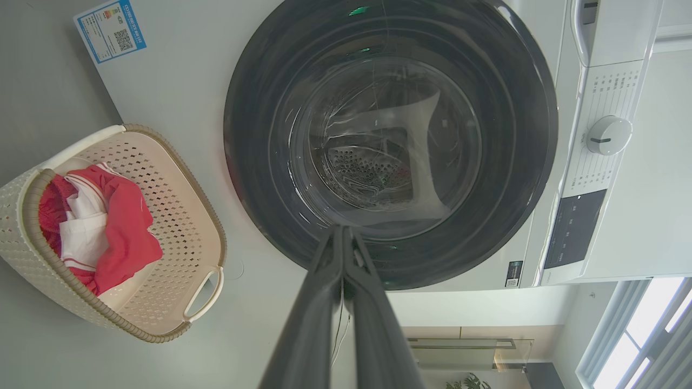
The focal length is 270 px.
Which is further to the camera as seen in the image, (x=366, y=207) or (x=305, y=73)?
(x=366, y=207)

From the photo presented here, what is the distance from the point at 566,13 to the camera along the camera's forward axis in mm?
275

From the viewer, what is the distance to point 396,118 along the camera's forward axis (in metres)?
0.41

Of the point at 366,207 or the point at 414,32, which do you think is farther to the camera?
the point at 366,207

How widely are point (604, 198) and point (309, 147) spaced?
18.07 inches

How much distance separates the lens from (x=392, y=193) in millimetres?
464

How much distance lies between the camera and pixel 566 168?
358 mm

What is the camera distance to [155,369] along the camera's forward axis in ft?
1.60

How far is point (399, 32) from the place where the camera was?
0.33 m

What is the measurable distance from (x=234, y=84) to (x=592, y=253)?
0.62m

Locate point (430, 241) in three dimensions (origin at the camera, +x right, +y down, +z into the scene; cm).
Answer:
(13.6, 5.2, 43.8)

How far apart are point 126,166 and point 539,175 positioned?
60.5cm

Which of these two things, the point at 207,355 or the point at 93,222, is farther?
the point at 207,355

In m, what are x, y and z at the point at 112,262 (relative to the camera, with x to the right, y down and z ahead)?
(-0.291, 0.065, 0.315)

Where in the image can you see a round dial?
(607,134)

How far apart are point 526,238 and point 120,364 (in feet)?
2.31

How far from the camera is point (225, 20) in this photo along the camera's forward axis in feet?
1.12

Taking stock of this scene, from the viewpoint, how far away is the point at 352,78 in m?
0.38
